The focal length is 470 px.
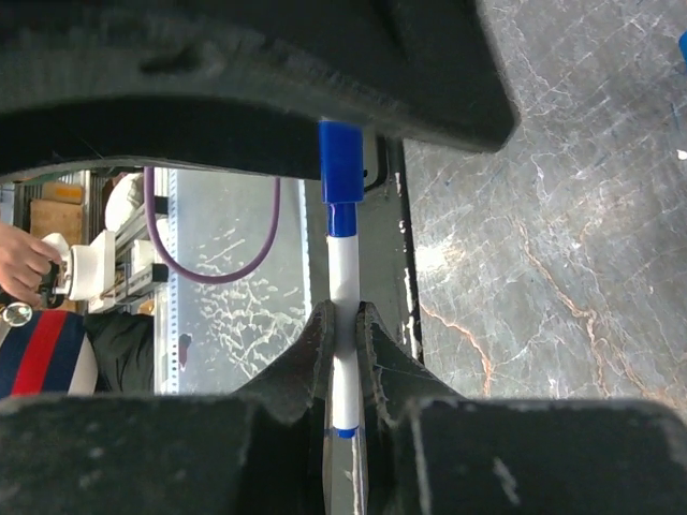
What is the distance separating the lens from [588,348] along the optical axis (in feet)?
0.716

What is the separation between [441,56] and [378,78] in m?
0.018

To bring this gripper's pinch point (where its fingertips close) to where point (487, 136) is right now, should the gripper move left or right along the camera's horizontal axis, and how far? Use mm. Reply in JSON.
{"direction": "right", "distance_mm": 29}

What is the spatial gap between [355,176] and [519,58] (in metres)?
0.182

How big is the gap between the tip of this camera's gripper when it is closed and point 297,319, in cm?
27.5

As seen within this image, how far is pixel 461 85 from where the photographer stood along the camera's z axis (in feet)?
0.290

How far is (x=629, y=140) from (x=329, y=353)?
187mm

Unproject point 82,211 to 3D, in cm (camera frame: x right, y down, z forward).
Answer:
(-179.8, -31.4, 321.6)

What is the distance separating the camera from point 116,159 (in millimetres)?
119

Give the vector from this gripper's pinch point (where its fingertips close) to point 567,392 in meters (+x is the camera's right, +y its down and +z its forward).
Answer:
(0.109, 0.049, 0.076)

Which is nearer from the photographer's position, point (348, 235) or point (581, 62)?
point (348, 235)

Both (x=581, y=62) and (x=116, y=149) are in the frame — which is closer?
(x=116, y=149)

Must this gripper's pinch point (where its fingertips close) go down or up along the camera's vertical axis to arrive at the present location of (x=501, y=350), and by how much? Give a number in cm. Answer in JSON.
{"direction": "down", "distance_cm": 3.4}

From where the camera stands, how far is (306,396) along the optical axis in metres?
0.076

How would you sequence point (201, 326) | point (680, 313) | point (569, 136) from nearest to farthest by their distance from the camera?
1. point (680, 313)
2. point (569, 136)
3. point (201, 326)

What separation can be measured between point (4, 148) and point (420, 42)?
0.093 m

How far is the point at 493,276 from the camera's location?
263 millimetres

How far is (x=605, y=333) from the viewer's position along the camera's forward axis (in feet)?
0.698

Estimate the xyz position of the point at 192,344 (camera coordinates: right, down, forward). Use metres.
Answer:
(-0.200, 0.116, 0.618)

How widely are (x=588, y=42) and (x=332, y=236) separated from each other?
183mm

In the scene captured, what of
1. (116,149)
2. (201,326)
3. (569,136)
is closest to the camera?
(116,149)

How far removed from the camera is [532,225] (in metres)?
0.245

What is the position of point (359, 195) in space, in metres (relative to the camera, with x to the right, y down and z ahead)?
(0.004, -0.017, 0.132)

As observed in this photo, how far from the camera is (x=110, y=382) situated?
884 millimetres

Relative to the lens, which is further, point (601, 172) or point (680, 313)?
point (601, 172)

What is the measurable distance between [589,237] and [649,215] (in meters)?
0.028

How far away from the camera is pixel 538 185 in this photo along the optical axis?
244 millimetres
